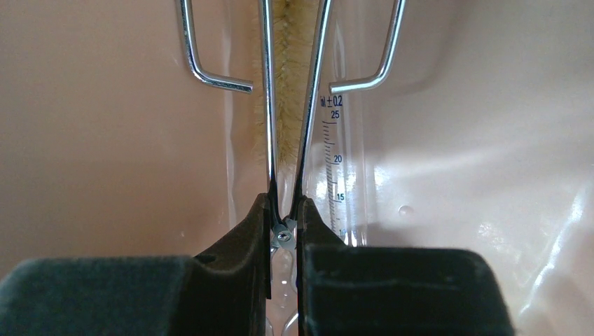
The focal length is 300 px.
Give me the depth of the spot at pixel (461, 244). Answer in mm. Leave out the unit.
173
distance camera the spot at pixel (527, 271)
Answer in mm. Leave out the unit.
169
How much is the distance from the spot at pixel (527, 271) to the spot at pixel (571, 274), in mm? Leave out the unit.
19
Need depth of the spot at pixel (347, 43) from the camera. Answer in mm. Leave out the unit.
144
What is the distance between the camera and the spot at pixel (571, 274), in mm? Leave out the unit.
162
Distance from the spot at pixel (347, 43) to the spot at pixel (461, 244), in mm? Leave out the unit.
128
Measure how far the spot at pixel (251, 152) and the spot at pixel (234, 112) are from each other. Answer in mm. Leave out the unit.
27
